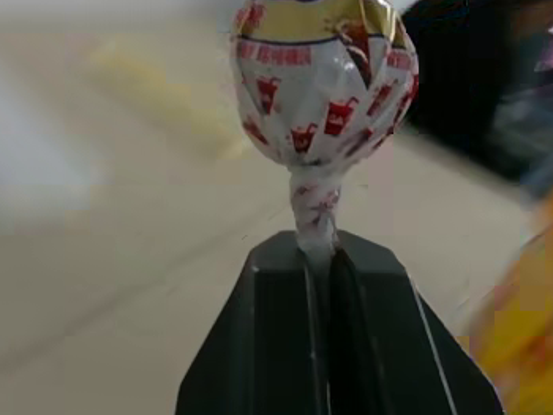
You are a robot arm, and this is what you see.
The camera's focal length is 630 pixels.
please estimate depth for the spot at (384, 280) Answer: around 7.8 cm
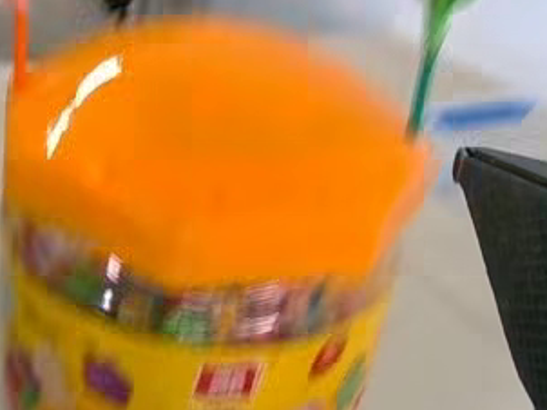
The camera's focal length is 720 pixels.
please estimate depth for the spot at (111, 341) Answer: around 19.8 cm
